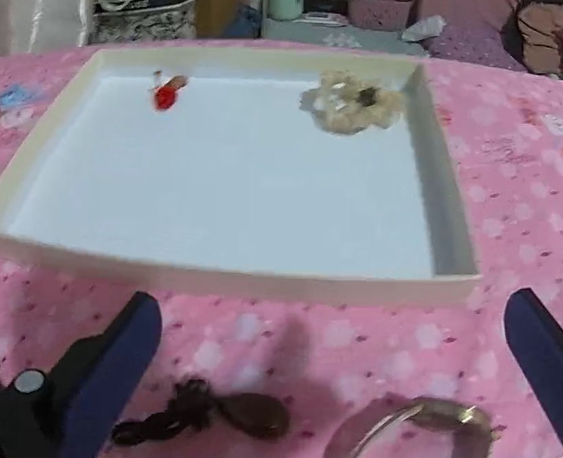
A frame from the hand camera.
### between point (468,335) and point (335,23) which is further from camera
point (335,23)

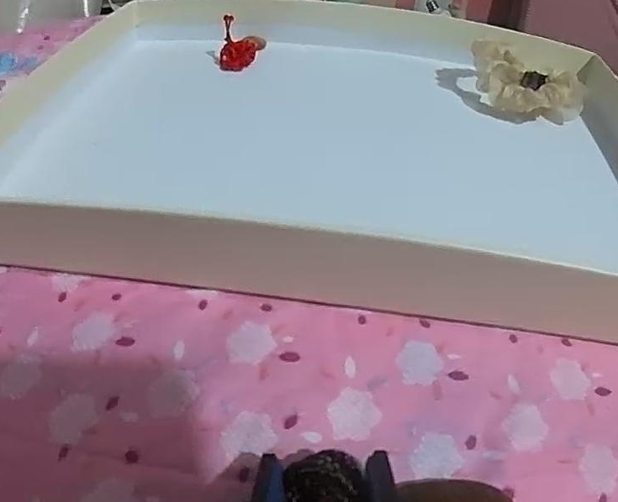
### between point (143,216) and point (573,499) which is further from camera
point (143,216)

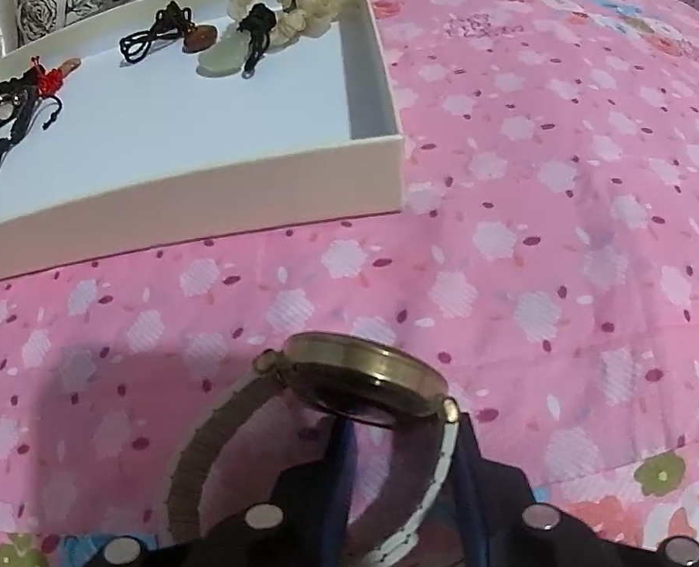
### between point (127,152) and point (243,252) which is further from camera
point (127,152)

